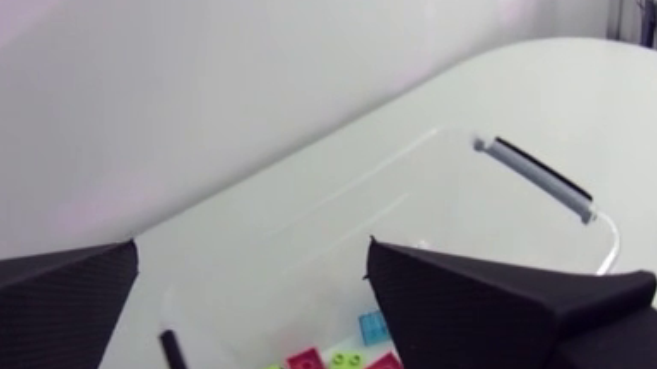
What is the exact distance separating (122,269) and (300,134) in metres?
0.543

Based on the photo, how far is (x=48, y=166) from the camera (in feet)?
1.384

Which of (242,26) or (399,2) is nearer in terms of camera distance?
(242,26)

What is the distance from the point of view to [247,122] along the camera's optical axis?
559 mm

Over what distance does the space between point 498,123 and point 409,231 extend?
329 mm

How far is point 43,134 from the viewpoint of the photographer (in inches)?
15.64

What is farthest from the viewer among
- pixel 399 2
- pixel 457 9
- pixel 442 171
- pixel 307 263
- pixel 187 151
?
pixel 457 9

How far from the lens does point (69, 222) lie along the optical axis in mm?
481

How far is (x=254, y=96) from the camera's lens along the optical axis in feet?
1.778

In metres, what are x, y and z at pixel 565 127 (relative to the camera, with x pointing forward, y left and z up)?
(0.535, -0.385, 0.079)

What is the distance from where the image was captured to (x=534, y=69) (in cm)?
66.1

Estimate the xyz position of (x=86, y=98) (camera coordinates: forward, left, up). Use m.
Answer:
(0.409, 0.301, 0.106)

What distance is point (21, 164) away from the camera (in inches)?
15.63

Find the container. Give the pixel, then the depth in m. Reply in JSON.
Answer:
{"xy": [459, 197], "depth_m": 0.361}

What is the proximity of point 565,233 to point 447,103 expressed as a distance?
0.311m

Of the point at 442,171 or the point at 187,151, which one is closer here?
the point at 442,171

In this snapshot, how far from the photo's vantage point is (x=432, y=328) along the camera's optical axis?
8.0cm
